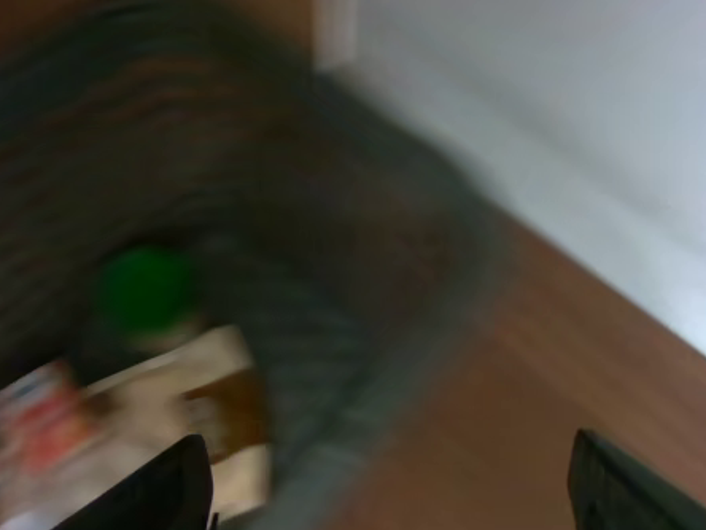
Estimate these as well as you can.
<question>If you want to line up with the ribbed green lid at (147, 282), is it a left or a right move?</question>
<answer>Left.</answer>
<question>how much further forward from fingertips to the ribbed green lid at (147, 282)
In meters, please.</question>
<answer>0.297 meters.</answer>
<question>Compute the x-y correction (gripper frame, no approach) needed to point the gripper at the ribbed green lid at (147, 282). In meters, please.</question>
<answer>0.197 meters to the left and 0.112 meters down.</answer>
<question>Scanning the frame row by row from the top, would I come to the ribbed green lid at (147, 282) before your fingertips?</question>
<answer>Yes.</answer>
